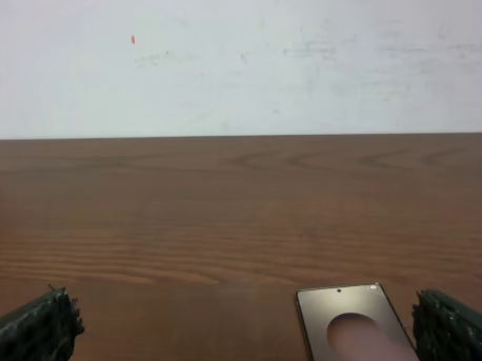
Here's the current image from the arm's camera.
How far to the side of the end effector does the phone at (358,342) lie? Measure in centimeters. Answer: right: 9.3 cm
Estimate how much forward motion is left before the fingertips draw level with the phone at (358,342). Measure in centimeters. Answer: 11.4 cm
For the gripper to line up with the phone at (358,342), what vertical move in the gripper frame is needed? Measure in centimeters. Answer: down: 15.0 cm
